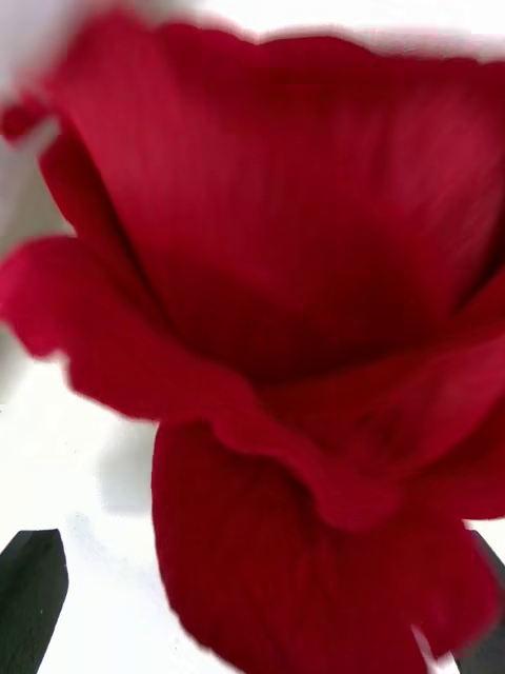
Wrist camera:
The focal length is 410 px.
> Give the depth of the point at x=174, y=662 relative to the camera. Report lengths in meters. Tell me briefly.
Roughly 0.141 meters from the viewpoint.
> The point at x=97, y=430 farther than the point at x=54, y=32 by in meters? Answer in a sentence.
The point at x=97, y=430 is farther by 0.031 meters.
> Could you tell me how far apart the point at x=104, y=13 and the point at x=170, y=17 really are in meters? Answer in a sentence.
I get 0.013 meters.
